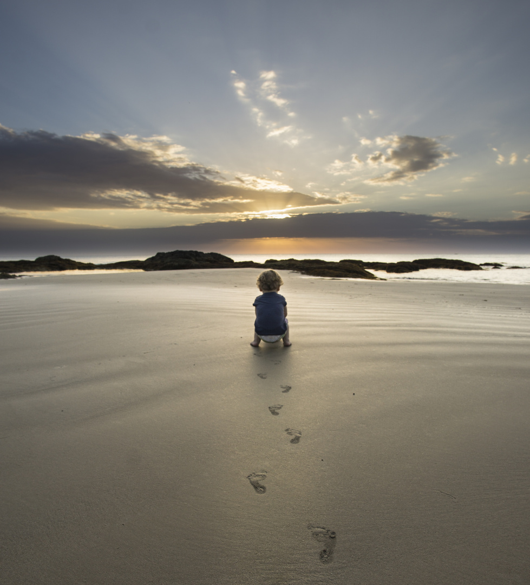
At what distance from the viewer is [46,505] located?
3.96 ft

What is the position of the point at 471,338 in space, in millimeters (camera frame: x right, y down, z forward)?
(2278, 511, 3459)

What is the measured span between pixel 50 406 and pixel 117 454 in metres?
0.77

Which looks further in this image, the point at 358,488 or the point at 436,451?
the point at 436,451

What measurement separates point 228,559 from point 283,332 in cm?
220

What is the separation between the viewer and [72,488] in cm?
130

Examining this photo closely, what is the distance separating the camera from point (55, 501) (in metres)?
1.23

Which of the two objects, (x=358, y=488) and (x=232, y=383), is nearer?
(x=358, y=488)

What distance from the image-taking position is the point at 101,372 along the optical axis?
2494 mm

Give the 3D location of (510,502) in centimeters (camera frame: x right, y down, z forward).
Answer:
(97, 83, 123)

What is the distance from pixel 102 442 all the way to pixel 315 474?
1.08m

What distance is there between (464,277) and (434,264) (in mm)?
8883

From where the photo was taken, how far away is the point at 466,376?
2.43 metres

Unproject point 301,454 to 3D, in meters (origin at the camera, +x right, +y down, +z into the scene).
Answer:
(0.18, 0.78, 1.51)

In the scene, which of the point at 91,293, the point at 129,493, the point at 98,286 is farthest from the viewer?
the point at 98,286

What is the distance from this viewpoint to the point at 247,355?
296 cm

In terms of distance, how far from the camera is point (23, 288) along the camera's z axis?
808 centimetres

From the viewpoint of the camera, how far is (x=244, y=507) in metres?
1.20

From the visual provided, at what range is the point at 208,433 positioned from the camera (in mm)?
1687

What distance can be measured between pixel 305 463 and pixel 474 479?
0.73m

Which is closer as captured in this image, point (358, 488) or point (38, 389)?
point (358, 488)

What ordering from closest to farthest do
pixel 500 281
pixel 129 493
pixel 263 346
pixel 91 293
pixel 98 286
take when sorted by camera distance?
pixel 129 493 → pixel 263 346 → pixel 91 293 → pixel 98 286 → pixel 500 281

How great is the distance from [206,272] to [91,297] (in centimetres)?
727
